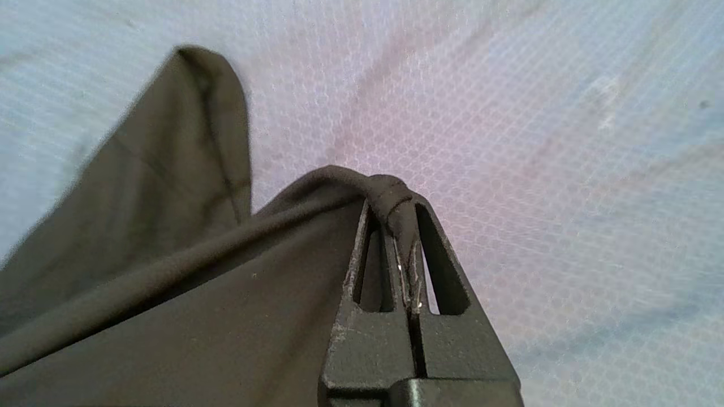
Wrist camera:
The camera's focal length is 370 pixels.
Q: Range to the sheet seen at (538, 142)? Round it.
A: Somewhere near 23 cm.
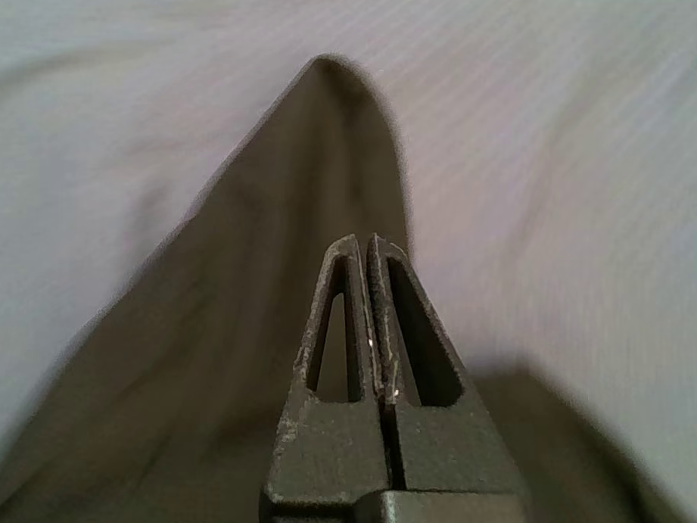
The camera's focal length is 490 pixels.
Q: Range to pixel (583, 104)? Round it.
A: Somewhere near 24 cm.
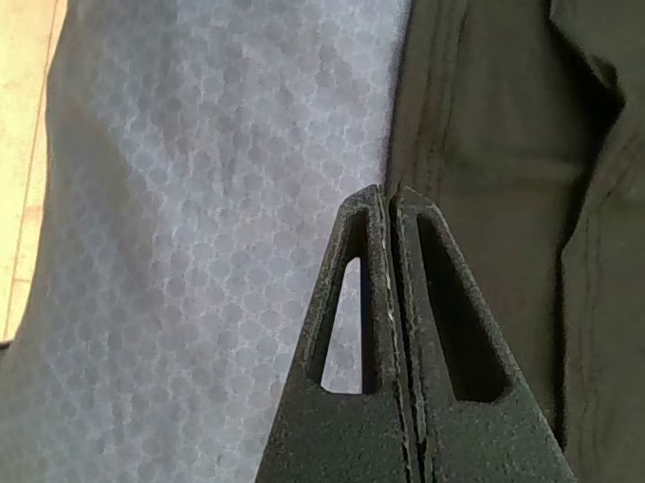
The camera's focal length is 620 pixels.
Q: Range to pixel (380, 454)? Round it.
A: Somewhere near 8 cm.
